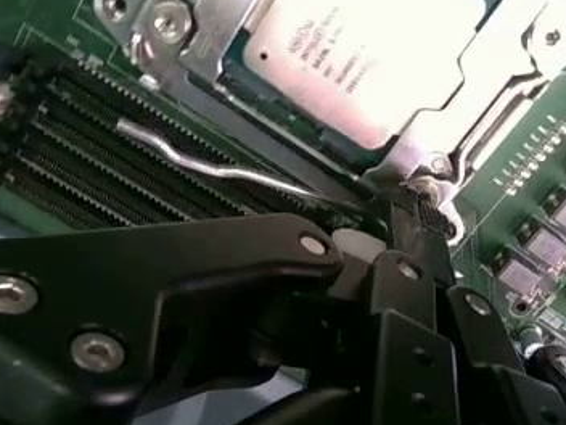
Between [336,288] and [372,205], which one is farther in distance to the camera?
[372,205]

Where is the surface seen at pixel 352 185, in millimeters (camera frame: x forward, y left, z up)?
(157, -17, 6)

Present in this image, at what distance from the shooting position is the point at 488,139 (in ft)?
0.482

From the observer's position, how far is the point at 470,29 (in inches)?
5.35

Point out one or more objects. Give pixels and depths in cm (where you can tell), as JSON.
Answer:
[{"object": "thin silver wire locking lever", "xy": [225, 169]}, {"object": "cpu cover", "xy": [552, 37], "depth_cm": 13.8}]

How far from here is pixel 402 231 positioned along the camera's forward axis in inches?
5.41

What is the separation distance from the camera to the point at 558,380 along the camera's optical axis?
0.353ft

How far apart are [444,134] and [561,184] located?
35 mm

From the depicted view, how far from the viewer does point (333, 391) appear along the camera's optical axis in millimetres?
89

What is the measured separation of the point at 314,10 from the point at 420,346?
0.078 m

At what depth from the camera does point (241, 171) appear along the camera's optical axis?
0.160 metres

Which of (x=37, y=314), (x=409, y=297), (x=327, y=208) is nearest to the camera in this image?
(x=37, y=314)

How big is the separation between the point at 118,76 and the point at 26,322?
0.307 feet

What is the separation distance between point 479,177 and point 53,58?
0.103 meters

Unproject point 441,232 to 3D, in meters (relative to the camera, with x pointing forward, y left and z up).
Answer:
(0.147, -0.037, -0.005)

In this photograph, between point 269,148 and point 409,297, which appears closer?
point 409,297

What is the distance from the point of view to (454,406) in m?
0.083

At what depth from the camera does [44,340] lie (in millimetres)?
73
